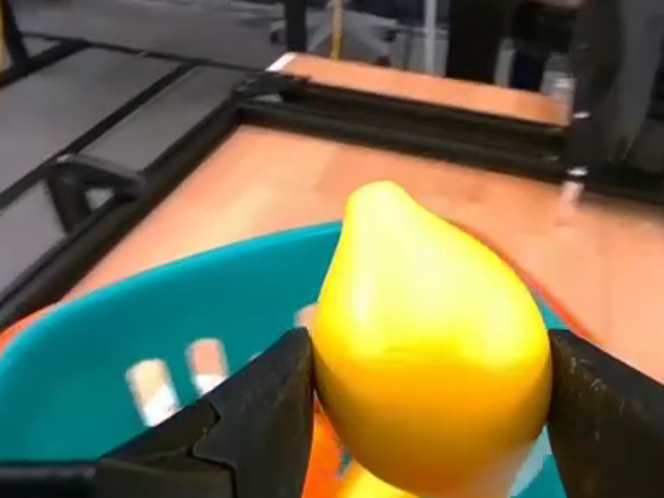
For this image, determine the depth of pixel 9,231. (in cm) about 180.2 cm
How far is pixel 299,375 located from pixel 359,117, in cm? about 46.7 cm
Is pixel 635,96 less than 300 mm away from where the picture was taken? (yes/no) yes
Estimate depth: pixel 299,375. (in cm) about 8.6 cm
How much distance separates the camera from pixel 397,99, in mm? about 548 mm
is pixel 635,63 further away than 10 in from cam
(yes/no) no
